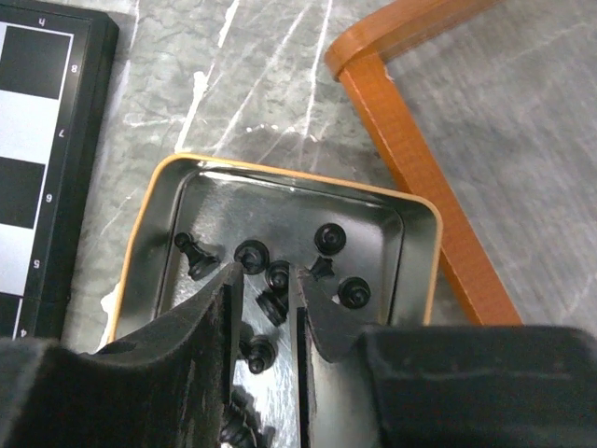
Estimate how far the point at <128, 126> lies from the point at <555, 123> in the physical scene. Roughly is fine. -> Just about 222 mm.
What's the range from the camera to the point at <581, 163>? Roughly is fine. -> About 215 mm from the camera.
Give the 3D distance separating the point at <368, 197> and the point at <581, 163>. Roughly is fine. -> About 115 mm, straight-line.
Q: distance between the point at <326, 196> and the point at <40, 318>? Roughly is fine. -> That's roughly 151 mm.
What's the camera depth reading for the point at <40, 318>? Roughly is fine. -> Its depth is about 186 mm.
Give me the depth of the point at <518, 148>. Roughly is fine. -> It's 213 mm away.
